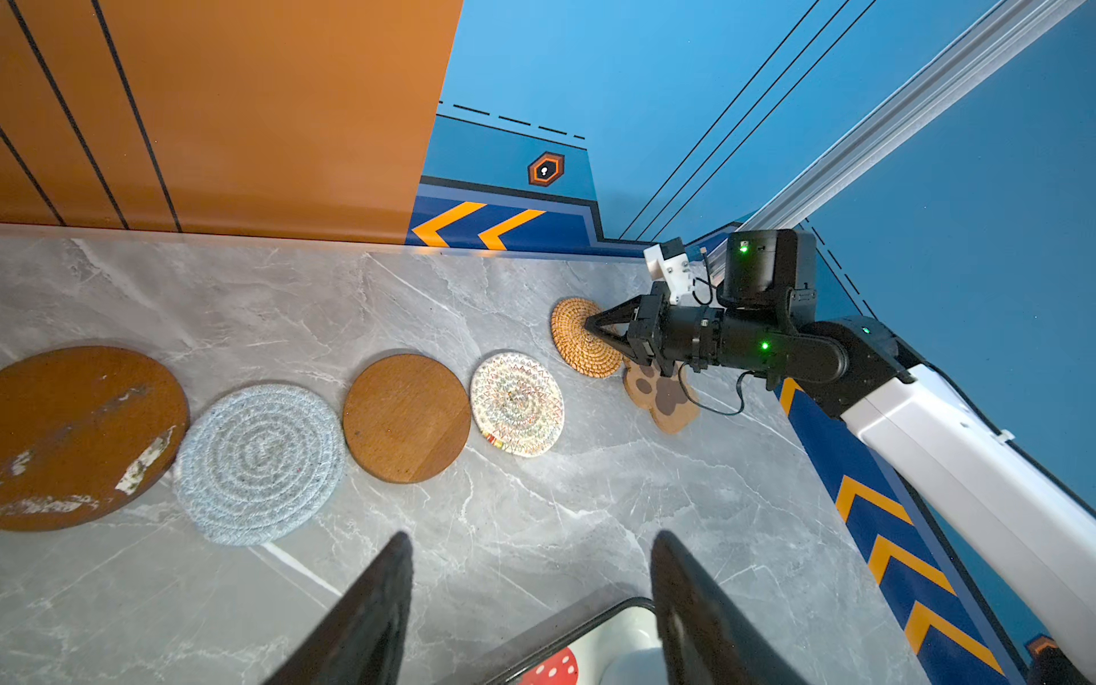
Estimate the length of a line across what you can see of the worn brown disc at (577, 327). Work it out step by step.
True span ≈ 10.6 cm
Endpoints: (564, 300), (601, 377)
Apparent span = √((601 − 564)² + (377 − 300)²) = 85 px
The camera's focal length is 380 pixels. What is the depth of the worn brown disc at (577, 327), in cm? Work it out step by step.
Depth = focal length × true span / apparent span = 380 × 10.6 / 85 = 47.4 cm
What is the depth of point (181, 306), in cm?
31.1
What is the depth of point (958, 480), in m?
0.25
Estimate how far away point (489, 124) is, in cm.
36.5
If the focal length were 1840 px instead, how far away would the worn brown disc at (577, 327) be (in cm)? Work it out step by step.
Depth = focal length × true span / apparent span = 1840 × 10.6 / 85 = 229.5 cm
